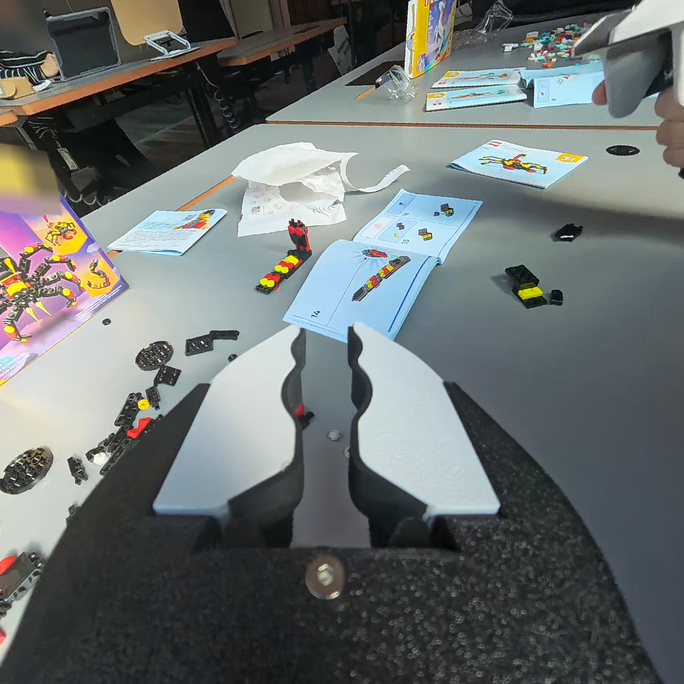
Q1. Please tell me the depth of point x=438, y=201 as seen from the camera.
A1. 415 millimetres

Q2. Tell me how far into the scene point x=605, y=490 sits, measured from the camera.
A2. 179 millimetres

Q3. what's the real distance point x=96, y=588 to point x=195, y=334
A3. 273 millimetres

Q4. What's the distance from my viewpoint to point x=169, y=55?
A4. 1603 millimetres

Q5. How far is point x=195, y=334 from where the picture was taken?
A5. 300 millimetres

Q6. Distance from camera: which is greater, point x=210, y=391 or point x=561, y=296?
A6. Point x=561, y=296

